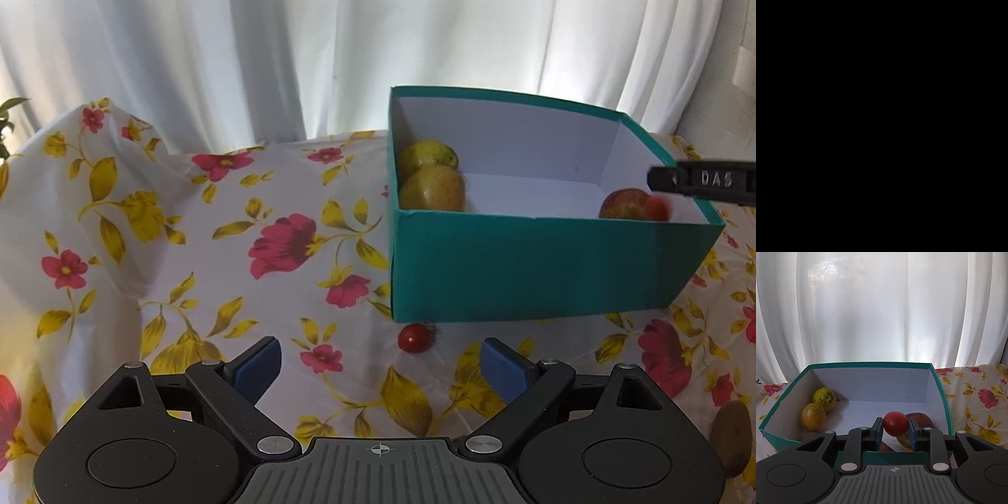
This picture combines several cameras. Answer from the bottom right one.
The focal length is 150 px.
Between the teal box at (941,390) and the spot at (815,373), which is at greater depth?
the spot at (815,373)
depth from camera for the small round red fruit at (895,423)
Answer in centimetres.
about 12.0 cm
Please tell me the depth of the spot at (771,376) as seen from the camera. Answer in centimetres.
about 49.6 cm
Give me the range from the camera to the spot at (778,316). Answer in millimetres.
about 351 mm
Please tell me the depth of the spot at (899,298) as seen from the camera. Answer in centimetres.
about 37.7 cm
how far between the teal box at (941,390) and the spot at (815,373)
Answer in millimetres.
about 290 mm
